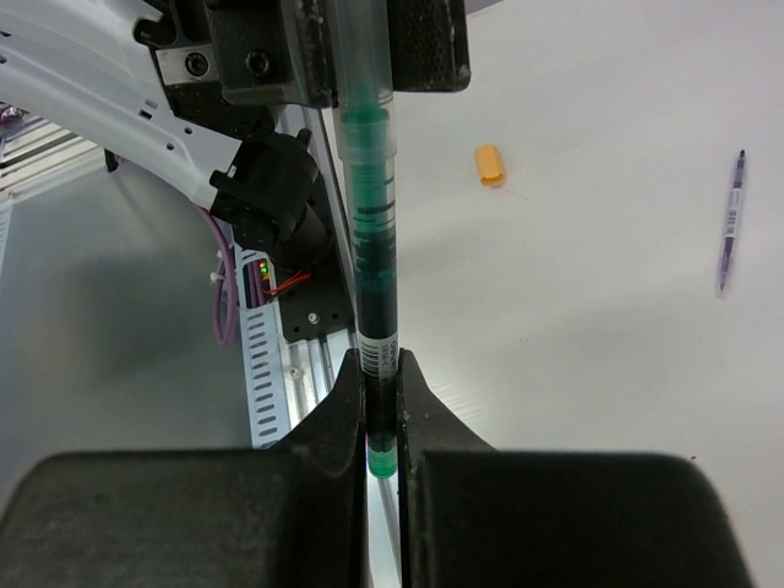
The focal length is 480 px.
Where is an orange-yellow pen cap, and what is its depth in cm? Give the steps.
Pixel: (488, 156)
Endpoints: (484, 144), (494, 185)
Apparent size = √((494 - 484)² + (185 - 144)²) = 42 px
Actual size ≈ 4.4 cm
Depth = focal length × actual size / apparent size = 480 × 4.4 / 42 = 50.3 cm
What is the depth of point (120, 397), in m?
0.495
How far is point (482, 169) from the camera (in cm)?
47.3
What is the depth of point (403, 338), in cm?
43.7
